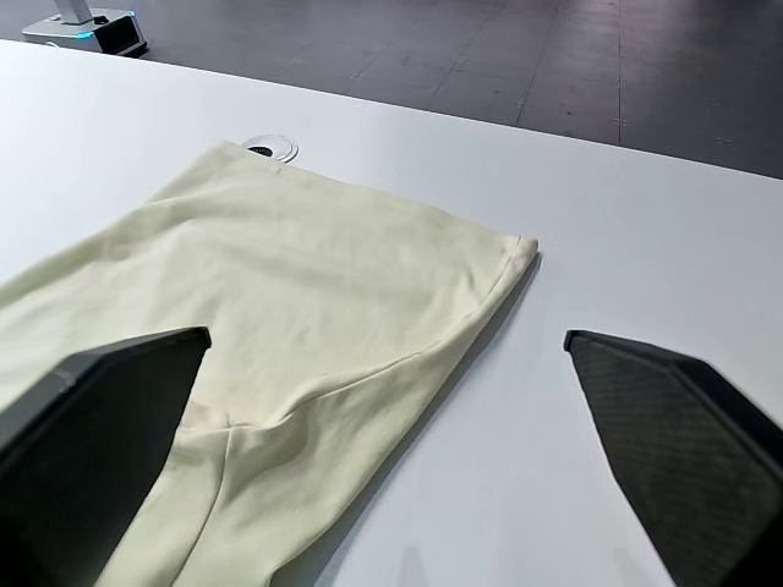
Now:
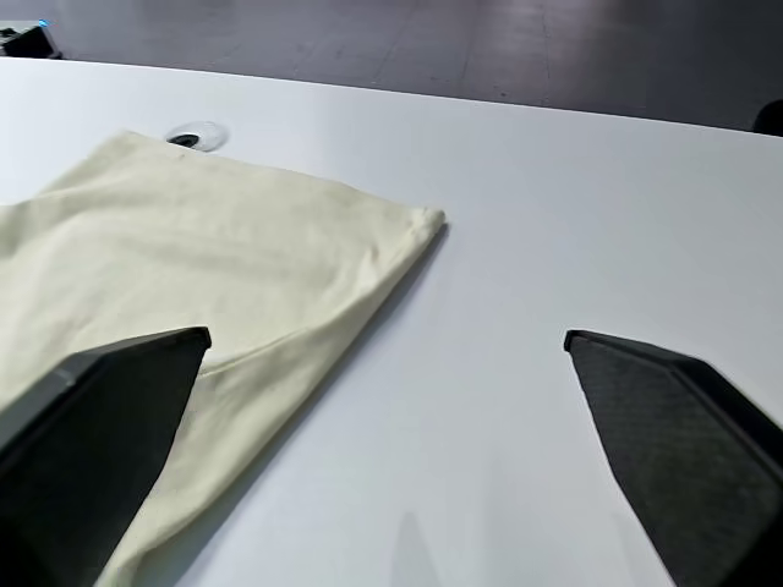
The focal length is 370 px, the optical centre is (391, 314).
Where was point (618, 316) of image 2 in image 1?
hidden
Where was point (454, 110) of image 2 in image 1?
[522, 143]
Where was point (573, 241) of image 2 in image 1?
[638, 298]
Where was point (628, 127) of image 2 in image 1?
[708, 176]
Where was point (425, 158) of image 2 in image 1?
[488, 192]
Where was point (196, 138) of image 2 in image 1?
[269, 151]
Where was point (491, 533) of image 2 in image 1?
out of view
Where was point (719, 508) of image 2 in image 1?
on the gripper
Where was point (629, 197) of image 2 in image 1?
[703, 255]
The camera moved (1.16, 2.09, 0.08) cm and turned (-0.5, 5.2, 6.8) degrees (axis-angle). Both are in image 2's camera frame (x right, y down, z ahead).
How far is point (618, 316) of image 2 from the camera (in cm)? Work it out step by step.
In image 1: hidden, so can't triangulate
Depth ≈ 23.1 cm
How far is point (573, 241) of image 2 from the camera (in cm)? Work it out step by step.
In image 1: (638, 298)
Lens distortion: small
Corrected for the turn = (638, 298) rotated by (0.5, -5.2, -6.8) degrees = (589, 270)
Disparity in y = 270 − 241 = 29 px
Pixels from centre = 270 − 314 = -44 px
Depth = (focal length × move down − pixels from centre × move ahead) ÷ disparity = (370 × 2.09 − (-44) × 0.08) ÷ 29 = (773.3 − (-3.52)) ÷ 29 = 776.82 ÷ 29 = 26.8 cm
